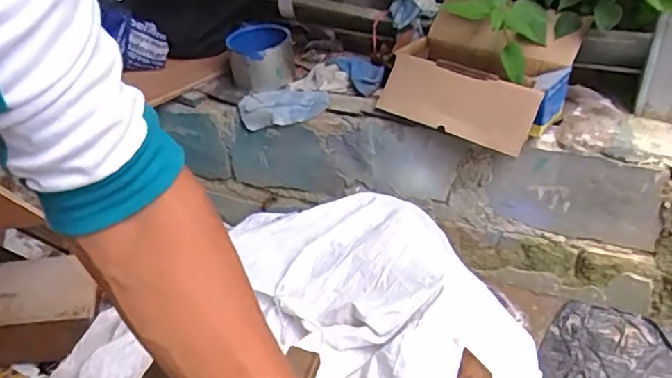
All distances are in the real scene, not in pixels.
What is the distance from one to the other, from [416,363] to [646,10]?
912mm

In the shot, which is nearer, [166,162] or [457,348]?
[166,162]

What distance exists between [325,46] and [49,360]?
102.8 centimetres

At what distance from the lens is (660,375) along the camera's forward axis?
1069mm

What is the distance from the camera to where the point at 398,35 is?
50.79 inches

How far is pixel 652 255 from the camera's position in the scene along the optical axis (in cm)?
111.1

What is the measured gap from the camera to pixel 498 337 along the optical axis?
105.7 cm

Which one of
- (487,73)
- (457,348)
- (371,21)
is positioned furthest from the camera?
(371,21)

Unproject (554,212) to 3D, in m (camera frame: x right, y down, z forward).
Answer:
(0.460, 0.049, 1.158)

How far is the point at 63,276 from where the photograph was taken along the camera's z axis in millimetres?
1249

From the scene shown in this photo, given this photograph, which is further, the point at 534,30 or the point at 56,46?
the point at 534,30

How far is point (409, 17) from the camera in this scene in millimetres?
1278

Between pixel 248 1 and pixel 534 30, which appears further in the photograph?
pixel 248 1

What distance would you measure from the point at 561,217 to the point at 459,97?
0.339 meters

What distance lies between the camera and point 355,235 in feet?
3.768

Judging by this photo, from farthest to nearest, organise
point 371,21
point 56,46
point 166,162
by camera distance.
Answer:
1. point 371,21
2. point 166,162
3. point 56,46

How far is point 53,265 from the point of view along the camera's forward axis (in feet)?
4.150

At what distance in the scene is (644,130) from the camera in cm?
108.8

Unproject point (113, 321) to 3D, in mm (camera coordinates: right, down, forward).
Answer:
(-472, 280, 1164)

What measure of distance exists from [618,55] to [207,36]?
43.45 inches

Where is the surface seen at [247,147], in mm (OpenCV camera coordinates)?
(-216, -101, 1339)

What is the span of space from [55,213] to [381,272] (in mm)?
824

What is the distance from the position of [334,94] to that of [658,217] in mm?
721
